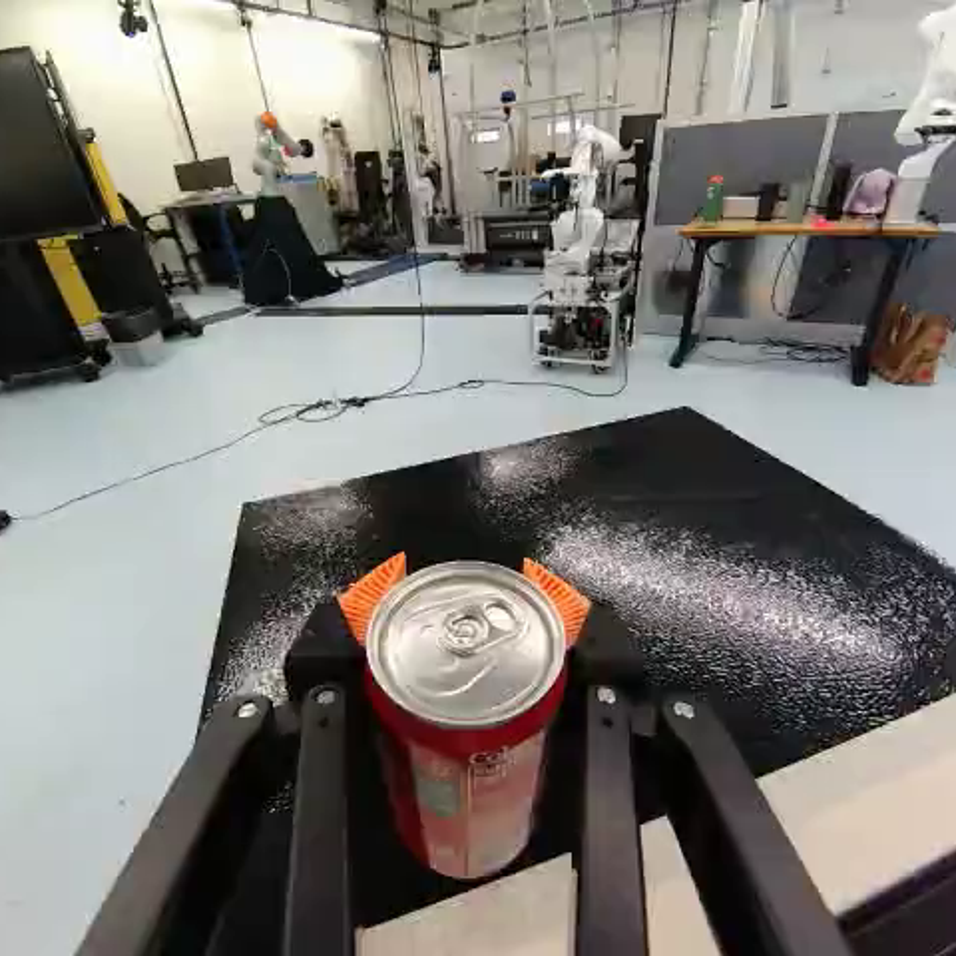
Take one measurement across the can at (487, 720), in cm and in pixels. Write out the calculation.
True size ≈ 4.7 cm
Opposite edges: (379, 720), (550, 720)
Apparent size = 550 - 379 = 171 px
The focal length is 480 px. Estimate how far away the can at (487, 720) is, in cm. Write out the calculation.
Depth = focal length · true size / apparent size = 480 · 4.7 / 171 = 13.2 cm
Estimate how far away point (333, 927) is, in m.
0.078
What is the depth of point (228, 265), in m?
6.147
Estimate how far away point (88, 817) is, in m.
0.944
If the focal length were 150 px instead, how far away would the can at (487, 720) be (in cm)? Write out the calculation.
Depth = focal length · true size / apparent size = 150 · 4.7 / 171 = 4.1 cm
